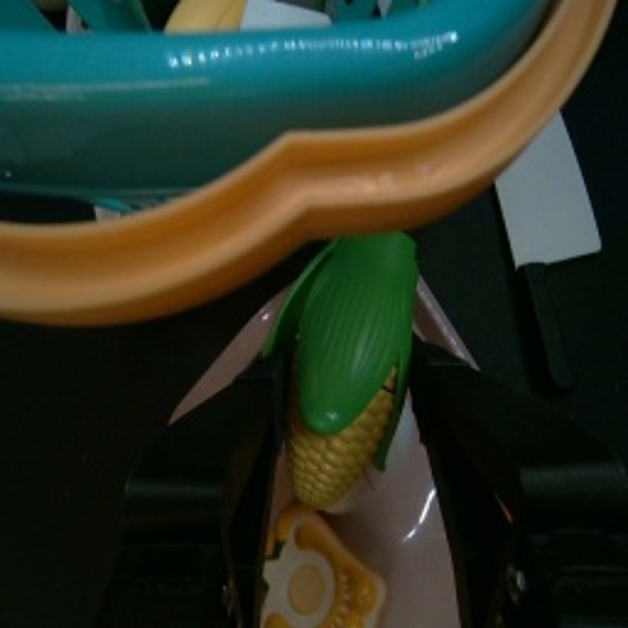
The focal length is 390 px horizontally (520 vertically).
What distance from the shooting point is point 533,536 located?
0.070 meters

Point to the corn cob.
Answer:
[344, 437]

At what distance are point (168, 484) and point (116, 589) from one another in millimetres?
16

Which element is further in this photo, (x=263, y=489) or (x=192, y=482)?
(x=263, y=489)

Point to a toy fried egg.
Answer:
(307, 585)

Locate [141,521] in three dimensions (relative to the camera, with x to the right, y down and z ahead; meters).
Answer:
(-0.033, 0.029, 0.071)

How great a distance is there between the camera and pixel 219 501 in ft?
0.241

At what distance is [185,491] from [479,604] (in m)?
0.077

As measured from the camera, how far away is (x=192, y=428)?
0.300 ft

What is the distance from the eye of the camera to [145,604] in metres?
0.067

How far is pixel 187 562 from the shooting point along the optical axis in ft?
0.233

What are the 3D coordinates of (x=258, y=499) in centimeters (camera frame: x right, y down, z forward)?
(-1.7, 4.1, 11.2)

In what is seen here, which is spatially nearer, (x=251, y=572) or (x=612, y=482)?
(x=612, y=482)

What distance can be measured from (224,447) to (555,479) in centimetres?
6.6

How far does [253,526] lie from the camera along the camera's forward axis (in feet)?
0.353

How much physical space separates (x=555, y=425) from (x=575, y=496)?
0.014m

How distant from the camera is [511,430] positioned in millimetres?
82

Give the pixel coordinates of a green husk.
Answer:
(349, 315)

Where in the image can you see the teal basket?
(295, 111)

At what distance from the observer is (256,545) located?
105mm
